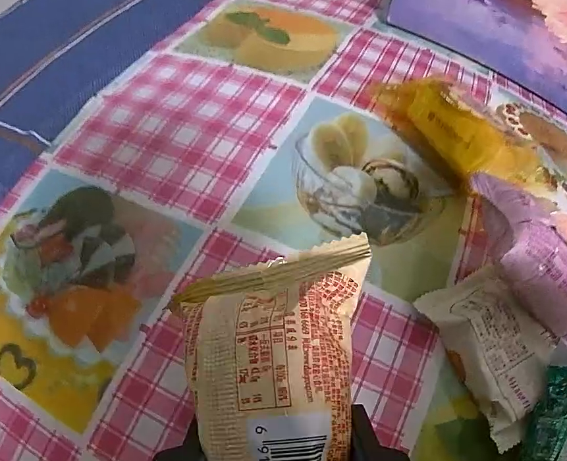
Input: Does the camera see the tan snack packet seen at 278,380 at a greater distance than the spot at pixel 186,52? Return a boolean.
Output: false
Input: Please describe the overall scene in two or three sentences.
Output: A surface is covered with a pink and white checked cloth that is decorated with printed pictures of desserts and fruit. A beige packet with red printing stands out in the foreground, and several other wrapped items in yellow, pink, cream and green lie along the right side. A purple object is partly visible at the upper right, and blue fabric-like material appears at the upper left.
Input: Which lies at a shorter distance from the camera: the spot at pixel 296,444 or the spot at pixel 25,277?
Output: the spot at pixel 296,444
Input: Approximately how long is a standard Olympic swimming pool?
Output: About 50 metres.
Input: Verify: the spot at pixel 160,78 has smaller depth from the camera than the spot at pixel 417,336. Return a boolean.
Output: false
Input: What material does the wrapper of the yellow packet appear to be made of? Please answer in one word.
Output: Plastic
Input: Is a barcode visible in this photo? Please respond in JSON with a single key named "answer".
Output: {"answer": "yes"}
